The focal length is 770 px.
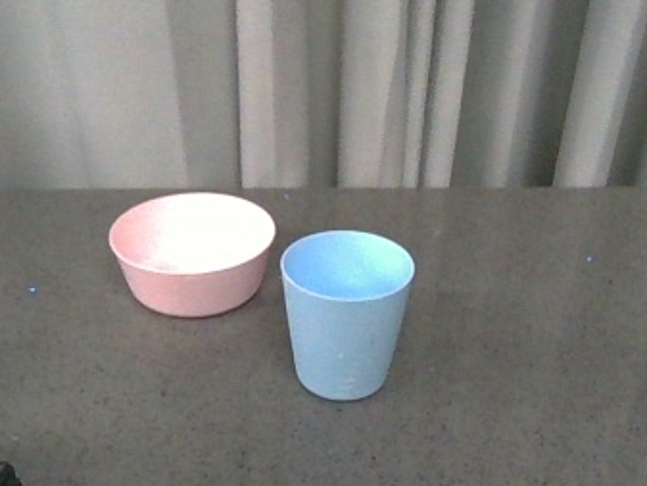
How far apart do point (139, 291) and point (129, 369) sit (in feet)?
0.24

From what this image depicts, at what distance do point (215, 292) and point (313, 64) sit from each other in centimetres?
26.3

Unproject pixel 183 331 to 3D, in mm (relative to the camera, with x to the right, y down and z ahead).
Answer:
(-97, 61, 523)

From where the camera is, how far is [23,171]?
0.74 m

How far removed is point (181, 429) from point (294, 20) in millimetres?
373

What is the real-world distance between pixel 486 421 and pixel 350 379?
8.4 cm

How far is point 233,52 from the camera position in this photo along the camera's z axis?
681 millimetres

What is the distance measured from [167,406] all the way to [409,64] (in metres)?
0.37

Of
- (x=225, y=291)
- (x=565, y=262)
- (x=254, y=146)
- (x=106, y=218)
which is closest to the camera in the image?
(x=225, y=291)

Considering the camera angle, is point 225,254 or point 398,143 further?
point 398,143

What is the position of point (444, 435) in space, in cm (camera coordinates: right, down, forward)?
(6.9, 11.1, 43.9)

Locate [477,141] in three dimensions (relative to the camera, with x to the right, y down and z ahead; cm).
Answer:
(14.4, -9.5, 74.4)

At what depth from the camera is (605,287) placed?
0.59 m

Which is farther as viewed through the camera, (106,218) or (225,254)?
(106,218)

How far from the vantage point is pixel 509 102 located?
718 millimetres

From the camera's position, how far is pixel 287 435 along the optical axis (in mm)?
436

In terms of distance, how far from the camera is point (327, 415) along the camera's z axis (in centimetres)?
45.1

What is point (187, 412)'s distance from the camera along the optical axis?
0.45 metres

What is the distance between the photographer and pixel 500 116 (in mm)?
727

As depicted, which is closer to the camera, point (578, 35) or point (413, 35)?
point (413, 35)

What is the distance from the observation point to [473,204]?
28.31 inches

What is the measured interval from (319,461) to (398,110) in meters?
0.37

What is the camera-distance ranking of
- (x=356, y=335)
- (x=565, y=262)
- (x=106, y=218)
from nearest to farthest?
(x=356, y=335), (x=565, y=262), (x=106, y=218)
